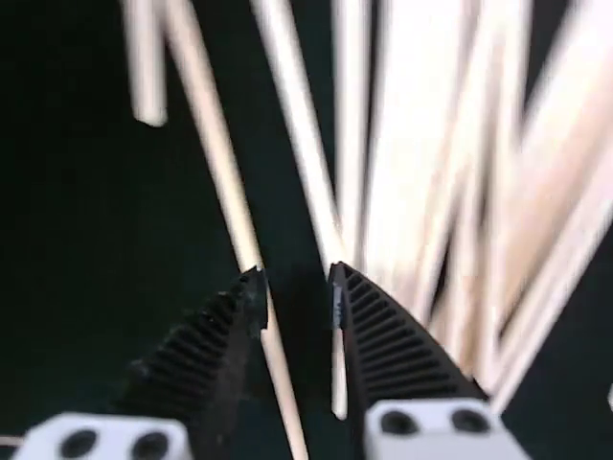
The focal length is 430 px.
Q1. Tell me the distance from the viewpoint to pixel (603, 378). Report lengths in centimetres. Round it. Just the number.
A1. 17

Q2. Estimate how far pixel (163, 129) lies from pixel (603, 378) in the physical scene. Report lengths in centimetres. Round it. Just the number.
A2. 18

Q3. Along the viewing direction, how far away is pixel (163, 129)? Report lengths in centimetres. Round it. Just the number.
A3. 13

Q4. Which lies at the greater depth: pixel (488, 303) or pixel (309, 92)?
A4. pixel (488, 303)

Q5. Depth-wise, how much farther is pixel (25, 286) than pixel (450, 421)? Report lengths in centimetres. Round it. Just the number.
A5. 7

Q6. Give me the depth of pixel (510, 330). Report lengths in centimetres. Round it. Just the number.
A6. 15

